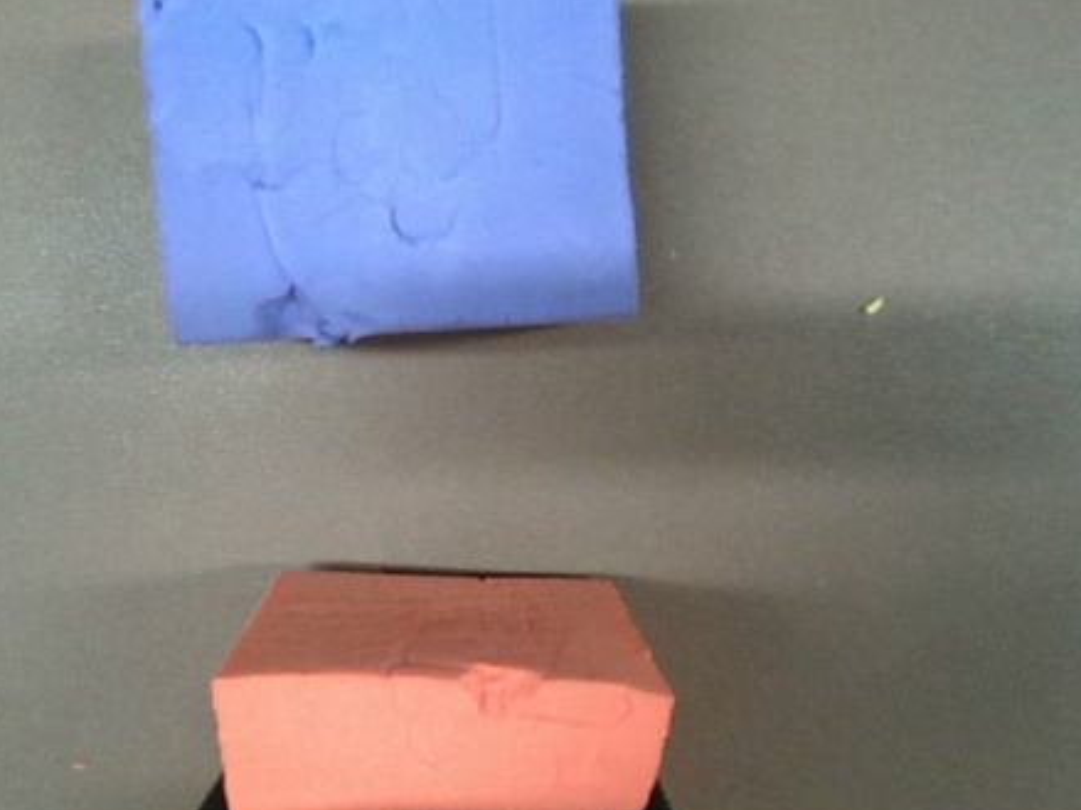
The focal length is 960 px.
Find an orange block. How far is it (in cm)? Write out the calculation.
Pixel: (439, 742)
Edges: (230, 807), (641, 807)
Apparent size = 641 - 230 = 411 px
Actual size: about 5.7 cm
Distance from the camera = focal length * actual size / apparent size = 960 * 5.7 / 411 = 13.3 cm
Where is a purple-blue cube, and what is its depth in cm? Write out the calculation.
Pixel: (385, 57)
Edges: (148, 111), (622, 82)
Apparent size = sqrt((622 - 148)^2 + (111 - 82)^2) = 475 px
Actual size: about 6.0 cm
Distance from the camera = focal length * actual size / apparent size = 960 * 6.0 / 475 = 12.1 cm
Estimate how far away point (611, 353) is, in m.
0.183
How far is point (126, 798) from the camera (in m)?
0.199
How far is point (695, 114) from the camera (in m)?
0.176
